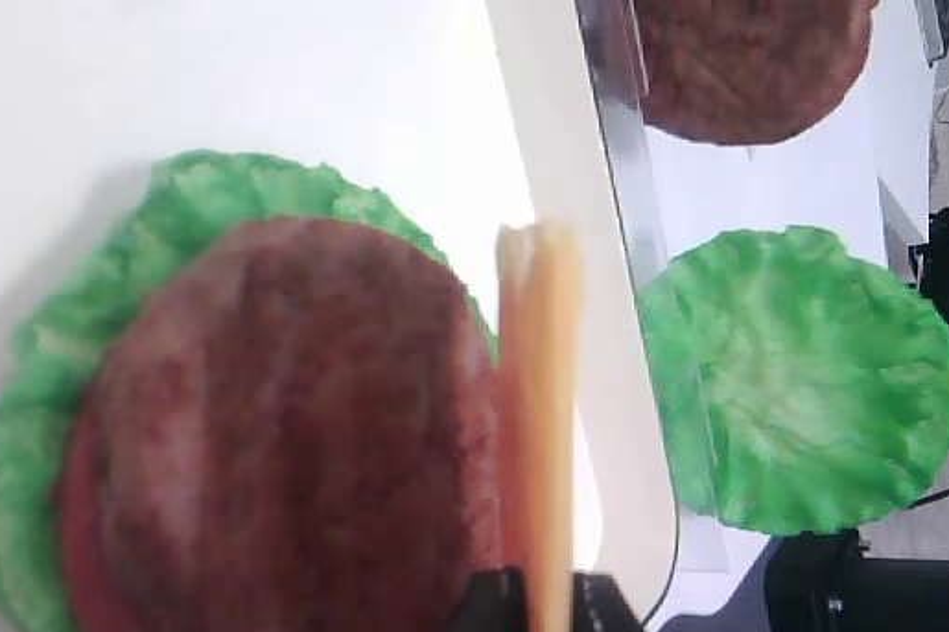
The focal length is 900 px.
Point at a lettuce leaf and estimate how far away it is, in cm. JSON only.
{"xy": [822, 358], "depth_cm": 31.2}
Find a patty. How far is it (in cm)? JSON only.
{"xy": [290, 415], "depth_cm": 14.1}
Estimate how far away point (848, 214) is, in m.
0.58
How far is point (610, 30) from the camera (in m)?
0.27
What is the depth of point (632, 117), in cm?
27.6
